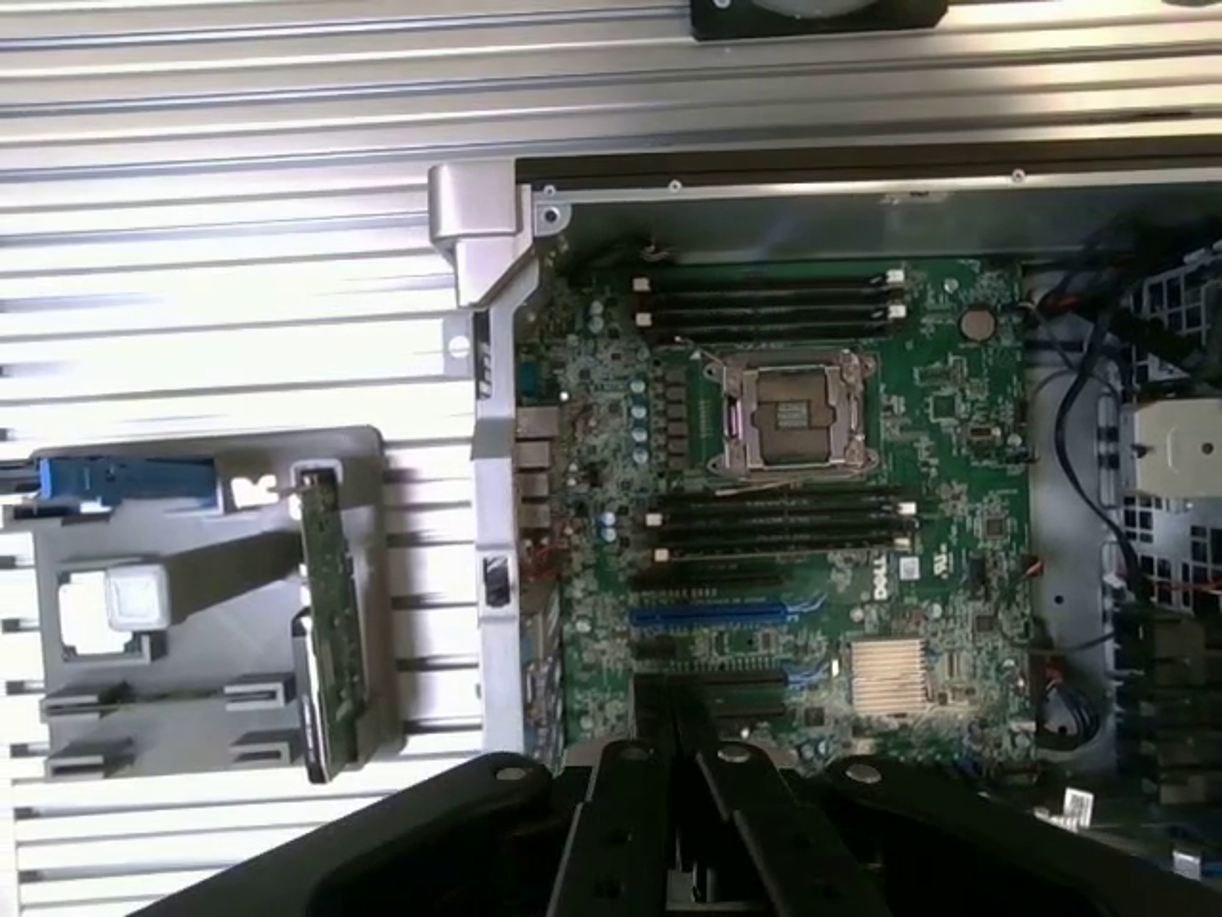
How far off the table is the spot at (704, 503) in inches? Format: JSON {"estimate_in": 1.0}
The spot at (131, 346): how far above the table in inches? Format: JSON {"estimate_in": 0.0}
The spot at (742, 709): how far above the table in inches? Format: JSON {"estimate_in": 0.9}
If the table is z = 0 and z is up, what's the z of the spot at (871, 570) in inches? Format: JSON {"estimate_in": 0.7}
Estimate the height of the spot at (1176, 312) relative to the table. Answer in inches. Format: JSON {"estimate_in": 2.3}
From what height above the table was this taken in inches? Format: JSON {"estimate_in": 18.5}
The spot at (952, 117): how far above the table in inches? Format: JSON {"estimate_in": 0.0}
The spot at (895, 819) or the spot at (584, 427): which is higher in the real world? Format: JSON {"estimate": "spot at (895, 819)"}
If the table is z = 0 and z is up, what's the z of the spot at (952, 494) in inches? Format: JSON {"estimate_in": 0.7}
